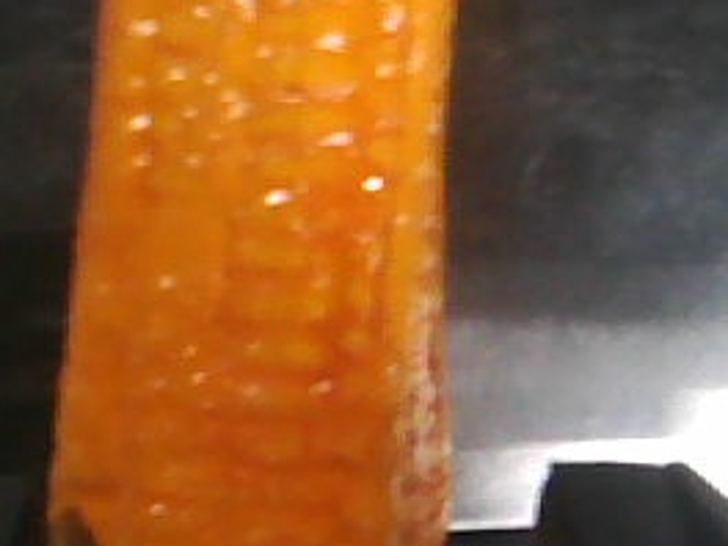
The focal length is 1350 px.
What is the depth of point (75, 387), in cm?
13.0
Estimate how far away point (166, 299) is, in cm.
12.4
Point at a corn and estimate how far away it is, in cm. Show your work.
Location: (249, 481)
Opposite edges: (93, 146), (440, 160)
Span in the image = √((440 − 93)² + (160 − 146)²) = 347 px
Physical span ≈ 3.3 cm
Distance from the camera = focal length × physical span / span in the image = 1350 × 3.3 / 347 = 12.8 cm
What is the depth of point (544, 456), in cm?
16.4
